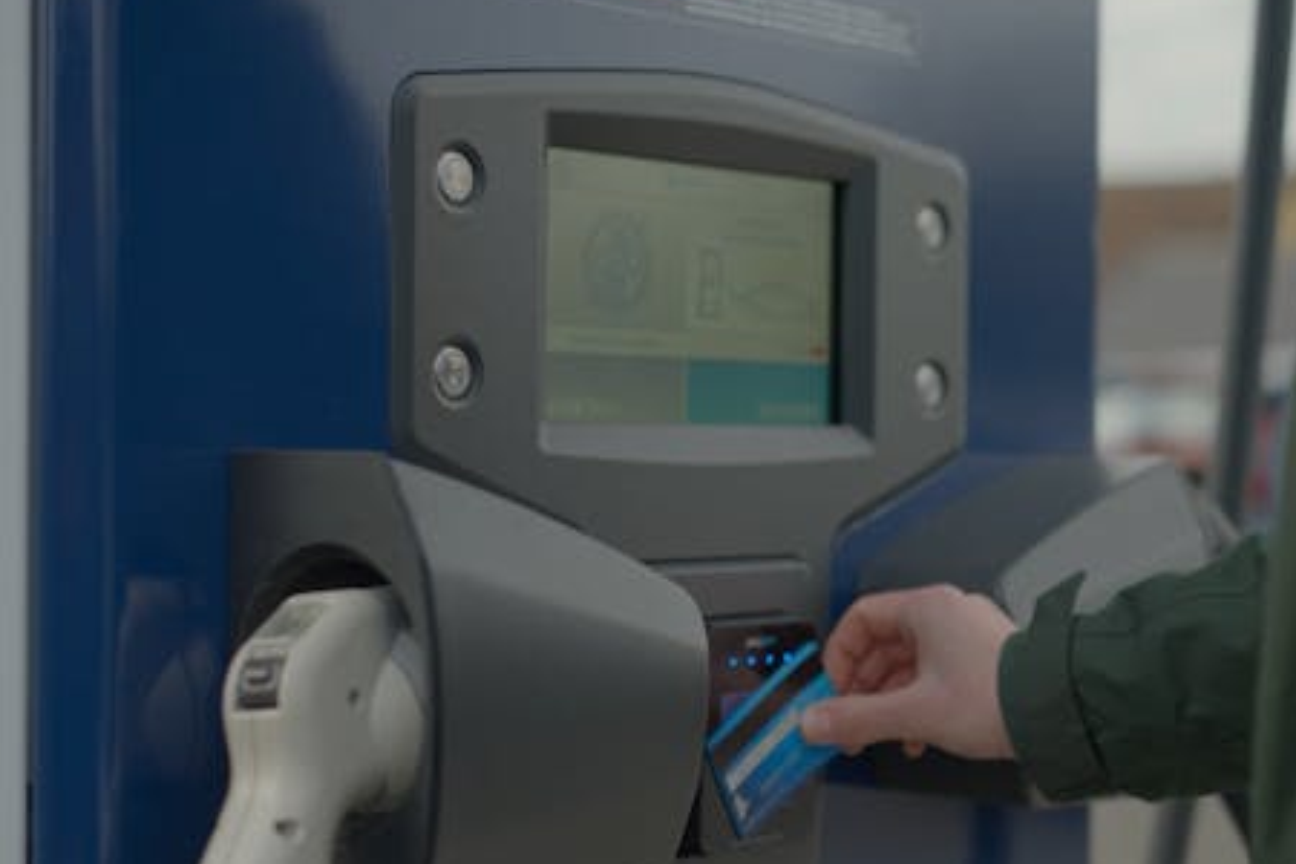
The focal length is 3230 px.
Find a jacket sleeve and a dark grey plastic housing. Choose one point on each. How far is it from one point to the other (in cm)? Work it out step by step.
Jacket sleeve: at (1139, 684), depth: about 151.8 cm
Dark grey plastic housing: at (1035, 560), depth: about 162.6 cm
Difference in the image plane: about 6.9 cm
Depth difference = 162.6 - 151.8 = 10.8 cm
Straight-line distance = sqrt(difference in the image plane^2 + depth difference^2) = sqrt(6.9^2 + 10.8^2) = 12.8 cm
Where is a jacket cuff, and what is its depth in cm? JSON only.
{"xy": [1049, 701], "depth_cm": 152.3}
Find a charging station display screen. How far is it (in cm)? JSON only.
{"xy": [686, 295], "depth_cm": 156.8}
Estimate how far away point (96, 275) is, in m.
1.342
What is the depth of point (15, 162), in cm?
134.4
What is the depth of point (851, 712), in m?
1.533
